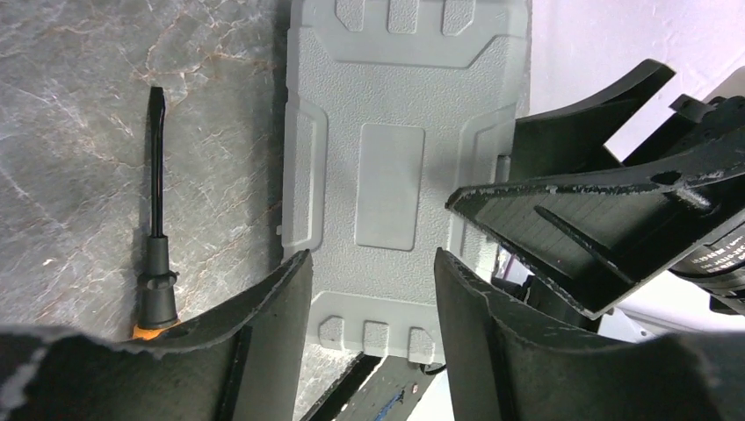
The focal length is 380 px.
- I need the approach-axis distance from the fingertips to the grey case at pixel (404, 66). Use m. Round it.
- Depth-wise, along the approach, the grey case at pixel (404, 66) lies in front of the fingers by 0.09 m.
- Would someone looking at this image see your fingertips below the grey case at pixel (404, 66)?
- Yes.
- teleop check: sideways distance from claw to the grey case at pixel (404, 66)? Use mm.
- I need to move sideways to line up with the grey case at pixel (404, 66), and the move is 15 mm to the right.
